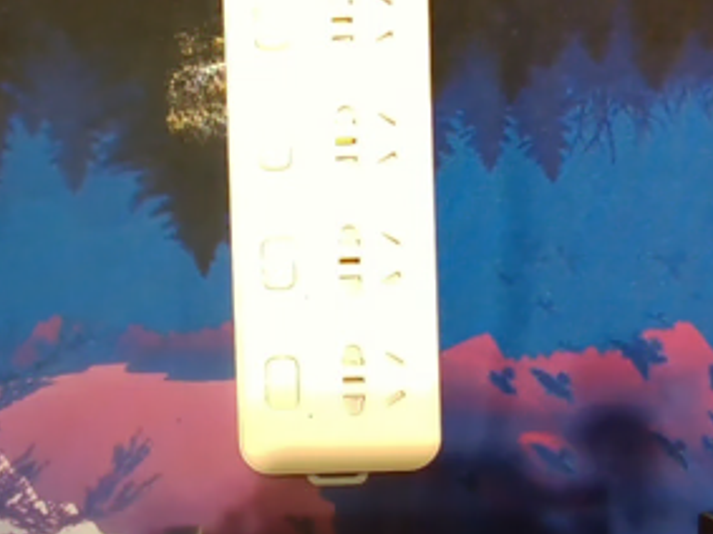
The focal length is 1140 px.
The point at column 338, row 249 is 28 millimeters above the tabletop.
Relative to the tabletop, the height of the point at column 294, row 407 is 28 millimeters.
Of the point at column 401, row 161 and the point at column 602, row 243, the point at column 602, row 243 is lower.
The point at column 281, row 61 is 26 millimeters above the tabletop.
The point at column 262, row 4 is 26 millimeters above the tabletop.
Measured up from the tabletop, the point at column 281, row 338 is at 27 millimeters.
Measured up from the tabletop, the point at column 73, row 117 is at 0 millimeters.
